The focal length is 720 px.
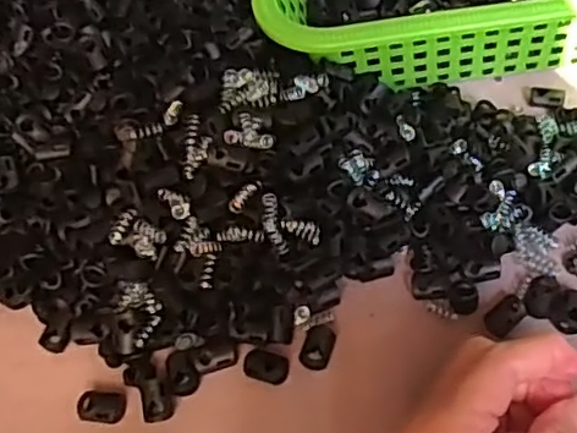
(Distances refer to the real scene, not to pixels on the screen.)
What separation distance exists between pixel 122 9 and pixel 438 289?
0.250 meters

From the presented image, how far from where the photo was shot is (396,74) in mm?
407

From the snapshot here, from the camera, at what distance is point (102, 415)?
0.357 metres

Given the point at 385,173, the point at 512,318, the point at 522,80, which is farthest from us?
the point at 522,80

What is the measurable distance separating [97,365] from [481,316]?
190 millimetres

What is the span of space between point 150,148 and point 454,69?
172mm

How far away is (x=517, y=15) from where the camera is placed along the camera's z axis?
0.356 meters

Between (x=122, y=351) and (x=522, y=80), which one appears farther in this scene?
(x=522, y=80)

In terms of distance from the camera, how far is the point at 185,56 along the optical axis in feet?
1.363

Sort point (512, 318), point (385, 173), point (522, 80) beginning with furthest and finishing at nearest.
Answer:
point (522, 80) → point (385, 173) → point (512, 318)

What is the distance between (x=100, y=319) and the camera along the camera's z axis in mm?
384

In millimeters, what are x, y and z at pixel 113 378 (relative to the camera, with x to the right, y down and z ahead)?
(-83, 78, 372)

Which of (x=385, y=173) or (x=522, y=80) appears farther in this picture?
(x=522, y=80)

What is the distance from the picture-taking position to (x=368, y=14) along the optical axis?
1.354ft

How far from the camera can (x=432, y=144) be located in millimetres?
372

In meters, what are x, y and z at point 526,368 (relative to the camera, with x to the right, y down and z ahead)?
(0.091, 0.058, 0.269)

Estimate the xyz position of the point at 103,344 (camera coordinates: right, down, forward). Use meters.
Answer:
(-0.088, 0.062, 0.375)

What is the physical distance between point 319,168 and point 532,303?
0.407ft

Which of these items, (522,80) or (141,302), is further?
(522,80)

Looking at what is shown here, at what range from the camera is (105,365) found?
376mm

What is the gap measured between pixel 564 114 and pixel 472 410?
0.665 ft

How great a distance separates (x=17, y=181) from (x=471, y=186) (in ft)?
0.802

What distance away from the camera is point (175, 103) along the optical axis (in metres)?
0.392
